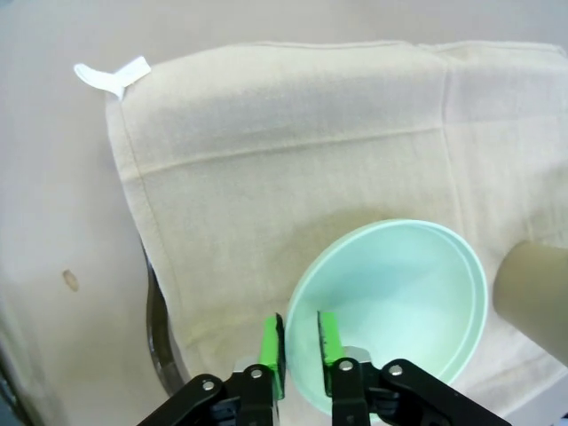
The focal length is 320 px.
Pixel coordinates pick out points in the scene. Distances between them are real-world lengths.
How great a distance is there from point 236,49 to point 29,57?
14.4 centimetres

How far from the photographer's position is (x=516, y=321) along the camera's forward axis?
176 millimetres

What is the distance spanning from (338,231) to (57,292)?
7.15 inches

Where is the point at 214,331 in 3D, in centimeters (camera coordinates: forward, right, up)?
(17.7, -3.7, -6.5)

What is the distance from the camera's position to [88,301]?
175 mm

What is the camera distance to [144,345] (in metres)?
0.18

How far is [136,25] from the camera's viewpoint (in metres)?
0.16

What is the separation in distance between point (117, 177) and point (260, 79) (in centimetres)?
10.0

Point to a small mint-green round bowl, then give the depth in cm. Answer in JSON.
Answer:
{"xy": [404, 297], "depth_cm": 16.1}

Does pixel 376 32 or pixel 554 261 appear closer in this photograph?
pixel 554 261

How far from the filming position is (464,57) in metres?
0.18

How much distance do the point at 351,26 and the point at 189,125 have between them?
0.436 ft

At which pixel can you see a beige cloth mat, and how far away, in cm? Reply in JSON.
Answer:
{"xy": [267, 151], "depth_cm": 17.3}

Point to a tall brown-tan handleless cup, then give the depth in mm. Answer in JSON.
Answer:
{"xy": [532, 294], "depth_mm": 158}

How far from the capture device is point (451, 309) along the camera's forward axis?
159 millimetres

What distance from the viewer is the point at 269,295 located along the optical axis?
18.1 cm

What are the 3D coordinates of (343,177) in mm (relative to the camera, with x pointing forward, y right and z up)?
(180, 37, 24)

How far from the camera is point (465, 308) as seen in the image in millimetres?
157

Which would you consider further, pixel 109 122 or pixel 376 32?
pixel 376 32
